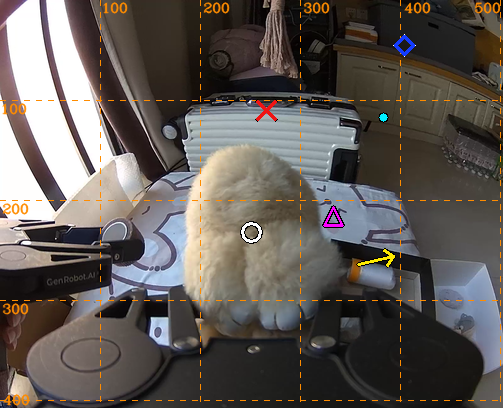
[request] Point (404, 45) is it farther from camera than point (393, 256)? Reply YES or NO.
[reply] YES
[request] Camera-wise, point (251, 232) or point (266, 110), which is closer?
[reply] point (251, 232)
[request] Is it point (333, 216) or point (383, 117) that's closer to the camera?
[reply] point (333, 216)
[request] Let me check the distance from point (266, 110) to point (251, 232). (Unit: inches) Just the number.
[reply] 20.4
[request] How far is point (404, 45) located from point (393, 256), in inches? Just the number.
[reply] 54.5
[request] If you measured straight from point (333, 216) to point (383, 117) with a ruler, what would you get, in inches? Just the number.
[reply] 40.7
